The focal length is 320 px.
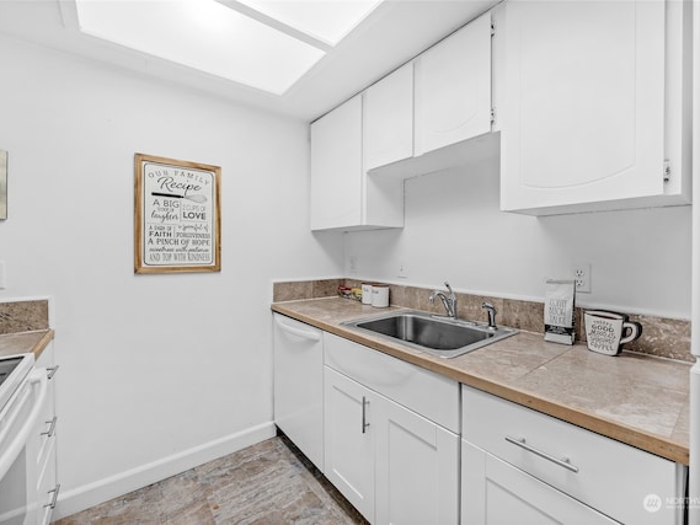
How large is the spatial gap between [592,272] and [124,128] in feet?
7.53

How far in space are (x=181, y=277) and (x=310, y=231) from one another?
36.7 inches

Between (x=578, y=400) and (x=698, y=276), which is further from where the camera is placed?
(x=578, y=400)

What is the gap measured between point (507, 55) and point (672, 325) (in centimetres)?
109

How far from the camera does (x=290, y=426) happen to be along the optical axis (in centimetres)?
198

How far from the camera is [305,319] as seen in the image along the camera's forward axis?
5.88 ft

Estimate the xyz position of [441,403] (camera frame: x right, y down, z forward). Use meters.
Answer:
(0.30, 0.46, 1.07)

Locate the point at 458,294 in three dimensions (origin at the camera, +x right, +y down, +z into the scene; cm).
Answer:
(58, 17, 175)

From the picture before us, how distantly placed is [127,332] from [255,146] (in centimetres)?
134

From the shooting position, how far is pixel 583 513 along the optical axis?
757mm

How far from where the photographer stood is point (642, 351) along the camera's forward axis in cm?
117

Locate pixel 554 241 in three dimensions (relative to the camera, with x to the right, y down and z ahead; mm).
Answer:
(867, -89, 1400)

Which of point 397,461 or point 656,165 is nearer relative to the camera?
point 656,165

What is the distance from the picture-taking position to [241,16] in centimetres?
150

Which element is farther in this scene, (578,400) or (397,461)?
(397,461)

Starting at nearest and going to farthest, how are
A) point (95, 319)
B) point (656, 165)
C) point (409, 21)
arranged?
point (656, 165) < point (409, 21) < point (95, 319)

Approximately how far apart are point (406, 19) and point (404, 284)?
1.37 meters

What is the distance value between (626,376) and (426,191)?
1.28 m

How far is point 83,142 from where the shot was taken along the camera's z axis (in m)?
1.54

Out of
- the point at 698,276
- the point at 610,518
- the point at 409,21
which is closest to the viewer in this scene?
the point at 698,276

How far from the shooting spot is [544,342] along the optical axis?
1.31 metres

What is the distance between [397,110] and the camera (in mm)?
1655

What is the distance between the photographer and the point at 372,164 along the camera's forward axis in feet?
5.97
